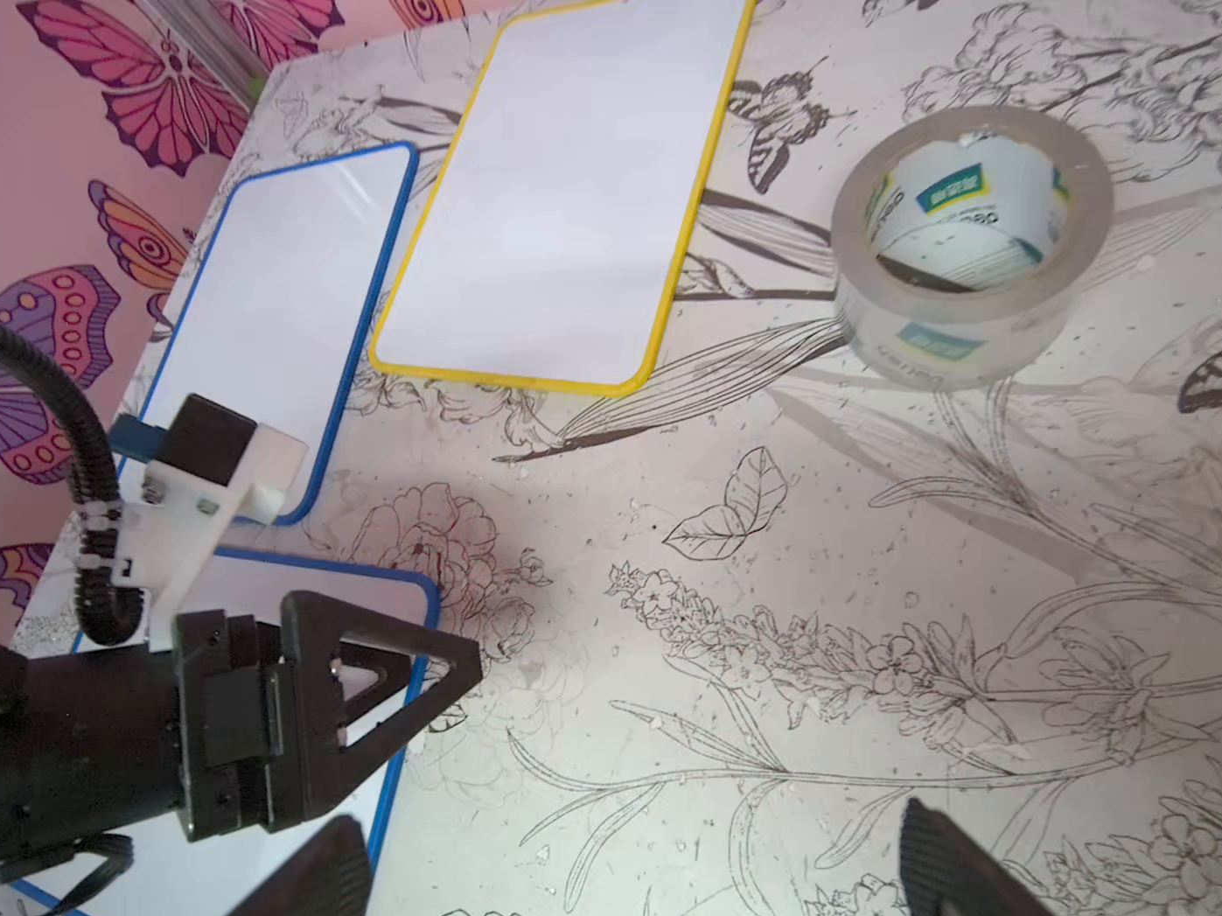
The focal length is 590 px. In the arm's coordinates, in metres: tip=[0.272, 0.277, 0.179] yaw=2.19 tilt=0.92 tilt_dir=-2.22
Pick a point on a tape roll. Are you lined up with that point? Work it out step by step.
Tape roll: pixel (976, 206)
Spot straight below the gripper: (786, 809)
Error right in the picture ≈ 0.115 m
Error up in the picture ≈ 0.249 m
Picture right, in the arm's axes = (cos(yaw), sin(yaw)) = (cos(2.19), sin(2.19)) = (-0.580, 0.814)
Picture up, in the arm's axes = (-sin(yaw), cos(yaw)) = (-0.814, -0.580)
Move = error right * picture right + error up * picture up = 0.115 * (-0.580, 0.814) + 0.249 * (-0.814, -0.580) = (-0.269, -0.051) m
Goal = tip + move = (0.272, 0.277) + (-0.269, -0.051) = (0.003, 0.226) m
Distance to move = sqrt((-0.269)^2 + (-0.051)^2) = 0.274 m
Lined up (within 0.02 m)? 0.274 >= 0.02, so no
